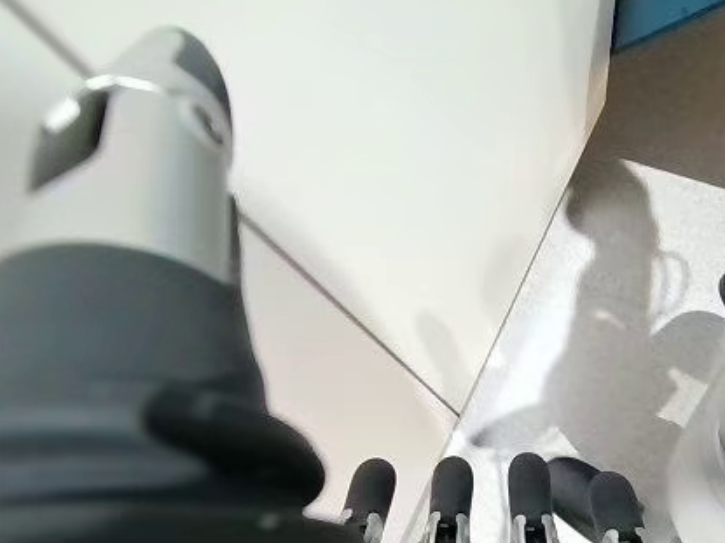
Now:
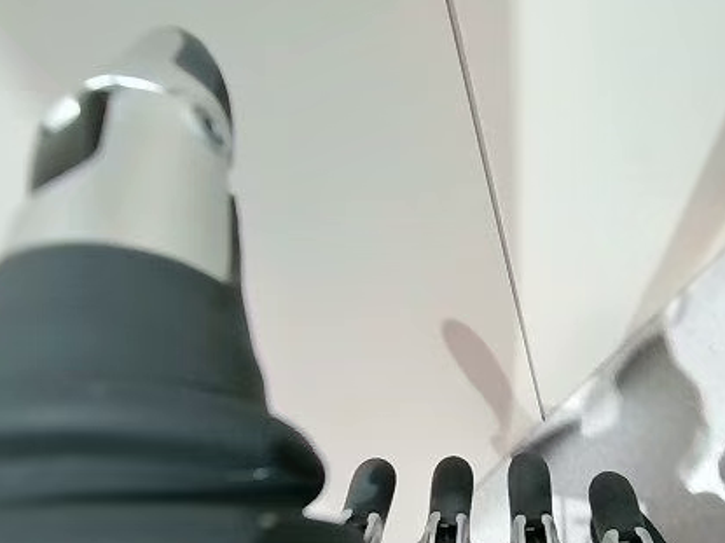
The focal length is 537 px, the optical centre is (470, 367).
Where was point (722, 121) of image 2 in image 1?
[506, 81]
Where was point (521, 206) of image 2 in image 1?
[334, 241]
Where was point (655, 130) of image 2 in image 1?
[442, 115]
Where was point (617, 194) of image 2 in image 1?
[432, 188]
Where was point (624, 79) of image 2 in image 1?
[383, 81]
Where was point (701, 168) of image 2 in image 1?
[506, 131]
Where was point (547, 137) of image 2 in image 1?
[327, 166]
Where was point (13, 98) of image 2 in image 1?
out of view
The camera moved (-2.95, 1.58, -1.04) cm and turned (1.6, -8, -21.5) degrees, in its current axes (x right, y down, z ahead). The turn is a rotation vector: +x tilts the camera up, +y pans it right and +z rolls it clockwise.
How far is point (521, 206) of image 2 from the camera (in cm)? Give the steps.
Match in image 1: (334, 241)
Lens distortion: small
With the camera's turn undone = (334, 241) rotated by (-1.6, 8, 21.5) degrees = (461, 232)
Parallax in x = 461 − 521 = -60 px
Pixels from centre = 461 − 470 = -9 px
Depth = (focal length × move right − pixels from centre × move ahead) ÷ parallax = (537 × (-2.95) − (-9) × (-1.04)) ÷ (-60) = (-1584.15 − 9.36) ÷ (-60) = -1593.51 ÷ (-60) = 26.6 cm
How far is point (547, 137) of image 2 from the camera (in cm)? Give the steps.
Match in image 1: (327, 166)
Lens distortion: small
With the camera's turn undone = (327, 166) rotated by (-1.6, 8, 21.5) degrees = (482, 162)
Parallax in x = 482 − 547 = -65 px
Pixels from centre = 482 − 470 = 12 px
Depth = (focal length × move right − pixels from centre × move ahead) ÷ parallax = (537 × (-2.95) − 12 × (-1.04)) ÷ (-65) = (-1584.15 − (-12.48)) ÷ (-65) = -1571.67 ÷ (-65) = 24.2 cm
